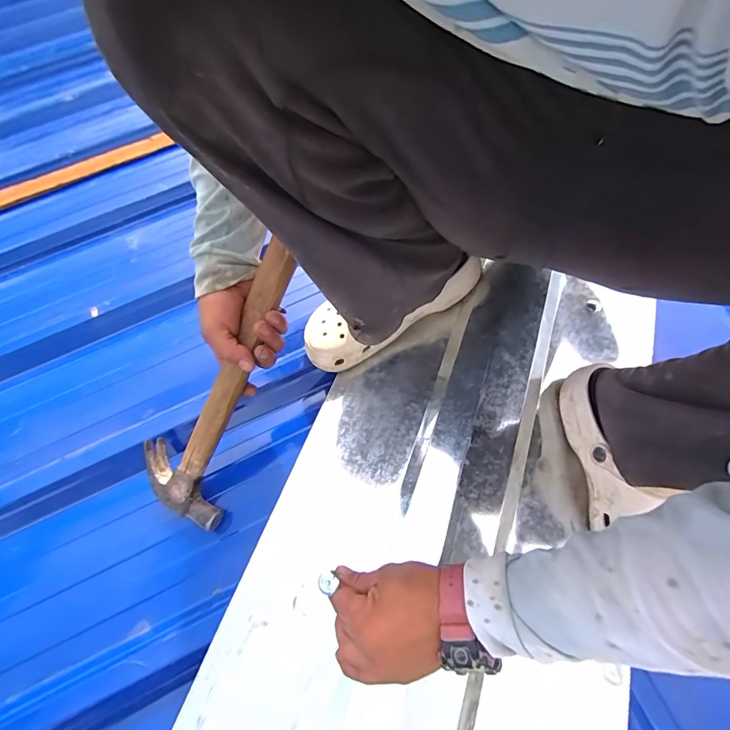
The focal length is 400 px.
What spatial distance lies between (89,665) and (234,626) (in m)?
0.161

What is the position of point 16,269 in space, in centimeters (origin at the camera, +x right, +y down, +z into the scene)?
(-63.5, -17.4, 72.9)

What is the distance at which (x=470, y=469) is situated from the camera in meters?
0.431

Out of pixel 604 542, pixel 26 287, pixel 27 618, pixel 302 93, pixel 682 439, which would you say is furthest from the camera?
pixel 26 287

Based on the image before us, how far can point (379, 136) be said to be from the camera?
264 millimetres

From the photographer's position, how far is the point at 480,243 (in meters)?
0.416

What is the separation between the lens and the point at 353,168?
27.9cm

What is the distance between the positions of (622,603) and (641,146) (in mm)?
282

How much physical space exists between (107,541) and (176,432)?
0.482ft

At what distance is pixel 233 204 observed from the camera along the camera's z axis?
42.1 cm

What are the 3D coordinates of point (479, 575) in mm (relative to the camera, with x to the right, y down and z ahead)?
(86, 157, 300)

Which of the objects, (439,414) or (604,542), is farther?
(439,414)

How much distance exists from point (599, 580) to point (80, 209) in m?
0.998

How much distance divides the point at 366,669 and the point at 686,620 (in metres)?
0.241

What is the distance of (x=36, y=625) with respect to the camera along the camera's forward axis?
0.438 meters

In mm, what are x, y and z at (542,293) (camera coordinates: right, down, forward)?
(241, -96, 547)

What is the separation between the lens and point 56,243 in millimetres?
761

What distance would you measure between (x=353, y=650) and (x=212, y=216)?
0.434 meters

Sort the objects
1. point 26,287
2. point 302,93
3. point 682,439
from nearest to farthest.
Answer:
point 302,93
point 682,439
point 26,287

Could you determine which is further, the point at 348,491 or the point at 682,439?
the point at 348,491

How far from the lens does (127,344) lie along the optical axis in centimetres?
62.5

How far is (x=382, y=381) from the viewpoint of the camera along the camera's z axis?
0.534 m
